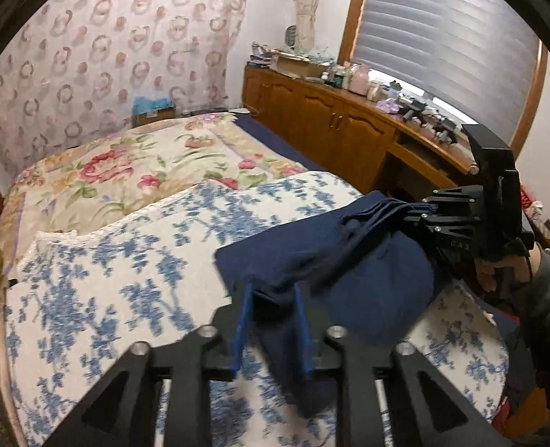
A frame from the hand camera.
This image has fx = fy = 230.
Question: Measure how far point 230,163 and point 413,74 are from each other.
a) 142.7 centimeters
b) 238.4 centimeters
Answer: a

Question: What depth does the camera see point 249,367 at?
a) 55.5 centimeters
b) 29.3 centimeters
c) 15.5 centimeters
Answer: c

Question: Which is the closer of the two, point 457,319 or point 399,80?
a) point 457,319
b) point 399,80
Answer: a

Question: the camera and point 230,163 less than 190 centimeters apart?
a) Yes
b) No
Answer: a

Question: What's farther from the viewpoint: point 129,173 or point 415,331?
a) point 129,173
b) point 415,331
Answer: a

